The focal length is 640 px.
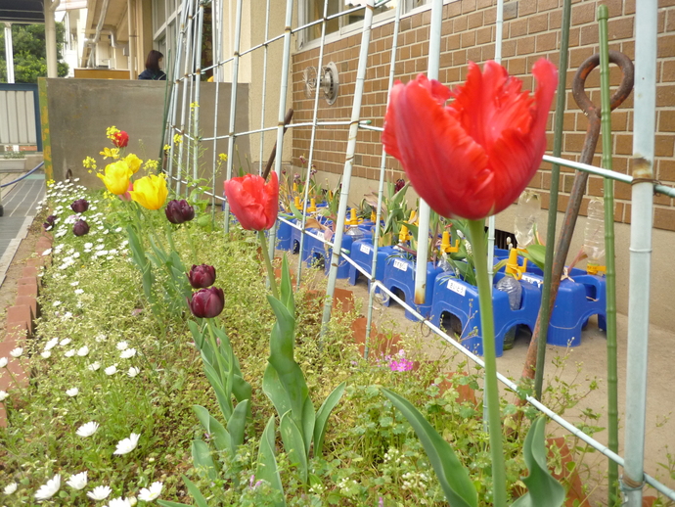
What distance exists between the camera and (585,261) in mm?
2850

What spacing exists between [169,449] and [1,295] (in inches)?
105

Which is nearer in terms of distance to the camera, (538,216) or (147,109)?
(538,216)

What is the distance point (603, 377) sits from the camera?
86.4 inches

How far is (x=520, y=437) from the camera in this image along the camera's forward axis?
139 cm

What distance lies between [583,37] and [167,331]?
2294 mm

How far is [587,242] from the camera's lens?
8.92ft

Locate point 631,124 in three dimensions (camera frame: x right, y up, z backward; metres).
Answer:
(1.26, 0.55, -2.75)

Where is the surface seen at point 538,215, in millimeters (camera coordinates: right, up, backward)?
(986, 185, -3148)

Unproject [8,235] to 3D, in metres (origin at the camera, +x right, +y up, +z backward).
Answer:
(-2.99, 0.16, -5.82)

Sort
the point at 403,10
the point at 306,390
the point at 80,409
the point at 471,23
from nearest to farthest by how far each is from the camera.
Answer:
1. the point at 306,390
2. the point at 80,409
3. the point at 471,23
4. the point at 403,10

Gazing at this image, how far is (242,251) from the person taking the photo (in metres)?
3.67

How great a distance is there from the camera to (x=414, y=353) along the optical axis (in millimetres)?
1956

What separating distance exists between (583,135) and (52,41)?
11.2 m

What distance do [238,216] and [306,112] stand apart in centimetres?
474

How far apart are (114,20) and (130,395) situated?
18.4 m

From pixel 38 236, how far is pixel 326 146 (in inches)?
104

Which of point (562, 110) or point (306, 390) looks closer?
point (562, 110)

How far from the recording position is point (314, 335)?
2443 mm

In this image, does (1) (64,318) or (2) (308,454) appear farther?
(1) (64,318)

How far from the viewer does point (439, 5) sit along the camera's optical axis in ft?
5.31

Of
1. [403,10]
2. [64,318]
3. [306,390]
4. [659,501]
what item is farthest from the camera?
[403,10]

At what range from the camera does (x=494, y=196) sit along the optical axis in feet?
2.04
